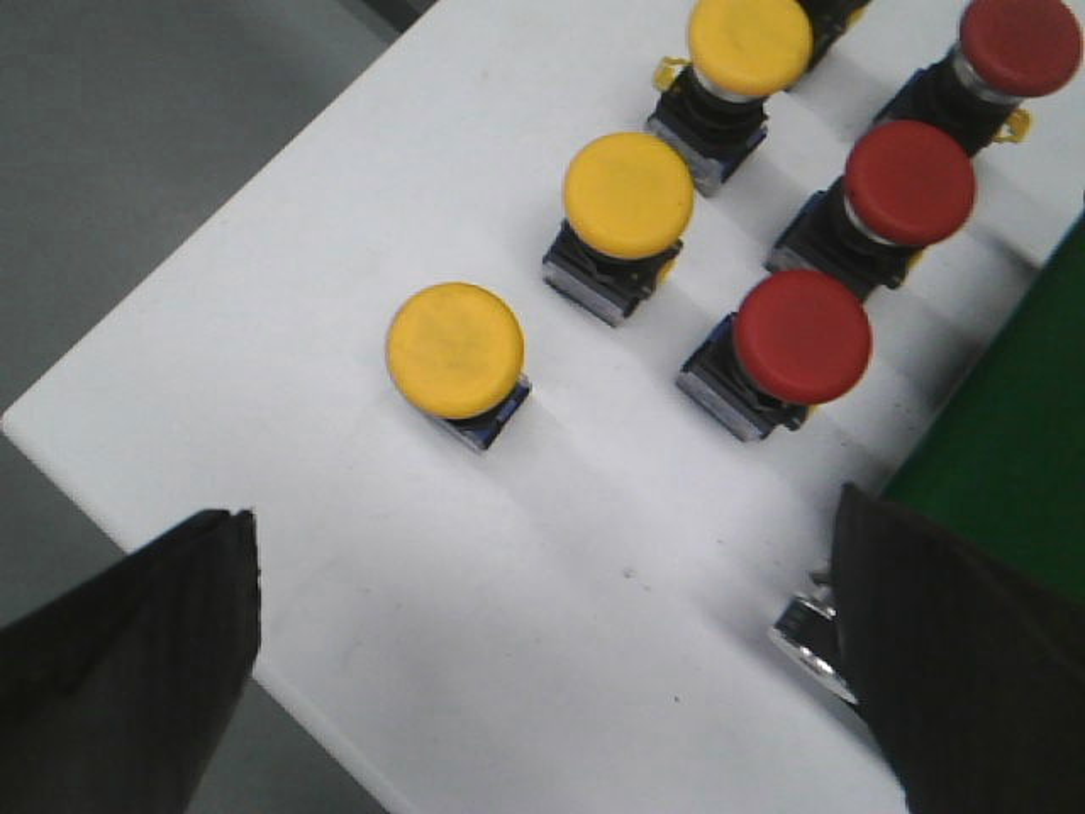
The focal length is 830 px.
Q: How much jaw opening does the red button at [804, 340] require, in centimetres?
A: 3.7
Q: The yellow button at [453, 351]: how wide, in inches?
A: 1.5
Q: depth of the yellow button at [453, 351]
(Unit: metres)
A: 0.228
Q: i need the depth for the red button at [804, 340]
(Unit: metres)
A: 0.232
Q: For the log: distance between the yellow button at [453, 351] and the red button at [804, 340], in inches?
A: 3.8
